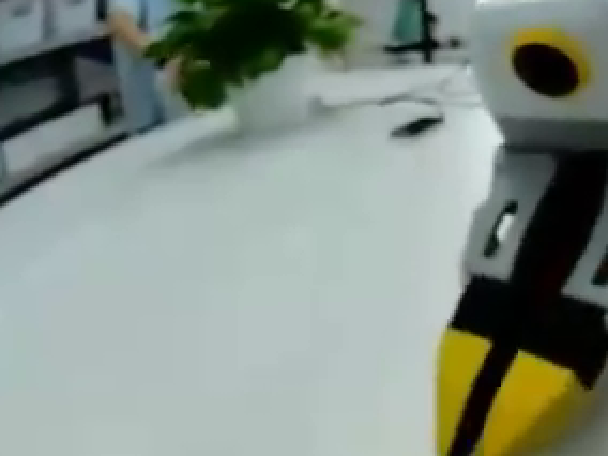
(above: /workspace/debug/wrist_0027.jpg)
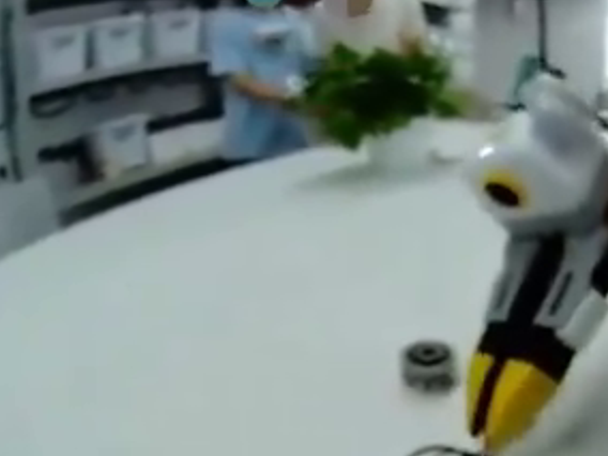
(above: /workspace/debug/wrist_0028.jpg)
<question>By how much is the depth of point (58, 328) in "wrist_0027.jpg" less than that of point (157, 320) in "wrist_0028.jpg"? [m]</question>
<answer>0.176 m</answer>
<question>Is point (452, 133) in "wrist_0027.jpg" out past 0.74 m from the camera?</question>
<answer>no</answer>
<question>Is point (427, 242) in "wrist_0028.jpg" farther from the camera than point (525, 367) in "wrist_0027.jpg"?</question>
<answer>yes</answer>
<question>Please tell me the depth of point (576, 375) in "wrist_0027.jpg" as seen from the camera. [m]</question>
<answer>approx. 0.109 m</answer>
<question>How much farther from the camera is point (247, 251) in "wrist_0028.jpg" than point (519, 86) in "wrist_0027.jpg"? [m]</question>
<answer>0.495 m</answer>
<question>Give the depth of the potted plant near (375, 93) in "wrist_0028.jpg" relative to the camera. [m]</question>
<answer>approx. 0.901 m</answer>
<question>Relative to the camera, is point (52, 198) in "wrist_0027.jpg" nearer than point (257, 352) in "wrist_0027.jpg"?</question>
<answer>no</answer>
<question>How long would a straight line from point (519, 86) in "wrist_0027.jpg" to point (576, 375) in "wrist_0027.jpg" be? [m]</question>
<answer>approx. 0.095 m</answer>
